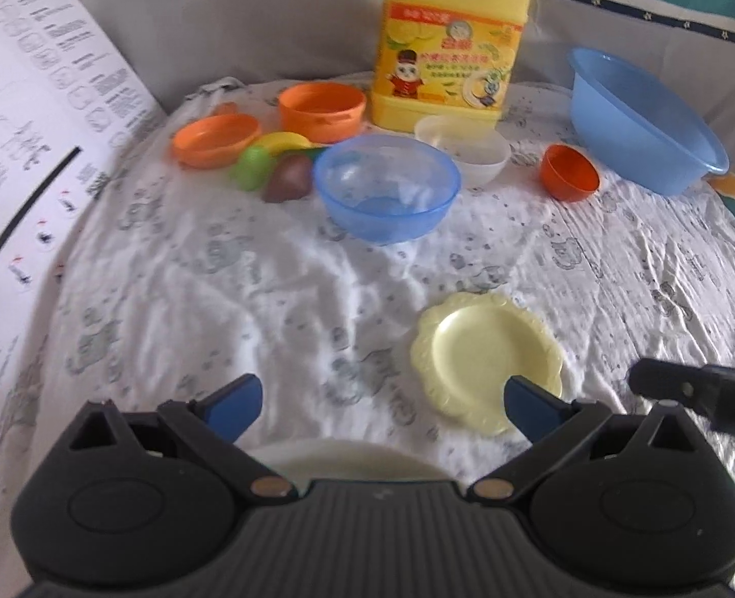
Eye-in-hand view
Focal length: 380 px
closest to lens, the wrinkled cloth at (276, 284) or the surface at (180, 394) ... The surface at (180, 394).
farther item, the surface at (600, 451) vs the surface at (329, 58) ... The surface at (329, 58).
measured depth of the surface at (519, 228) ... 12.1 inches.
depth gap the surface at (218, 71) vs the surface at (655, 205) ... 3.7 inches.
real distance the surface at (218, 71) to the wrinkled cloth at (276, 284) ... 16.4 inches.
Euclidean the surface at (655, 205)–the surface at (519, 228) ... 9.5 inches.
